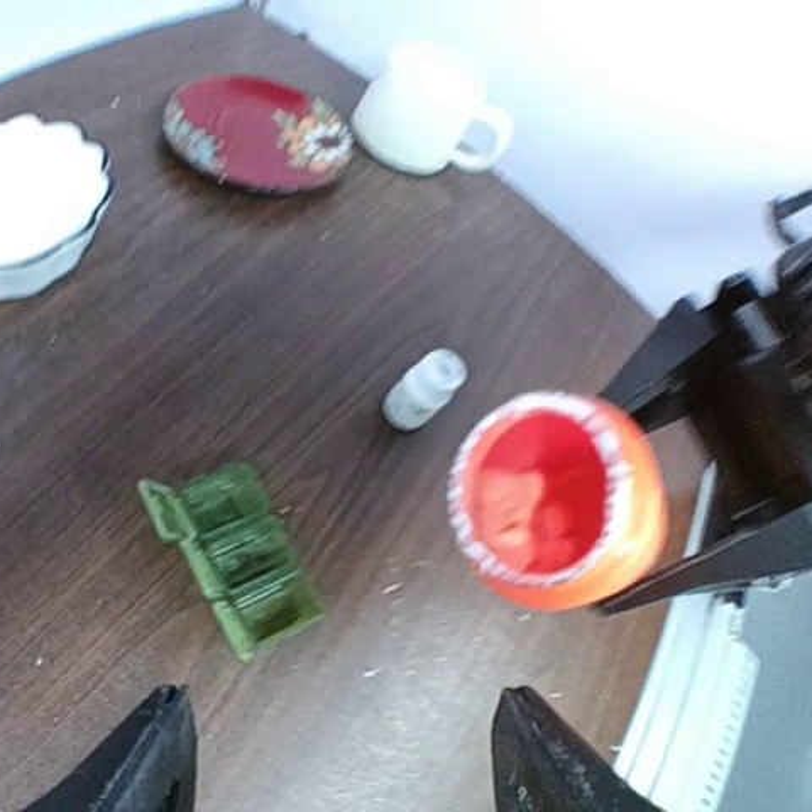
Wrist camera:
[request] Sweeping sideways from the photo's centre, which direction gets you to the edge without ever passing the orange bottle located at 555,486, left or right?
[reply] Left.
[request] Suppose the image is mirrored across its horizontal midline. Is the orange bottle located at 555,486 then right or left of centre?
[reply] Right.
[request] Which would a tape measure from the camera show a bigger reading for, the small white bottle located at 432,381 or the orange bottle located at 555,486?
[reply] The small white bottle.
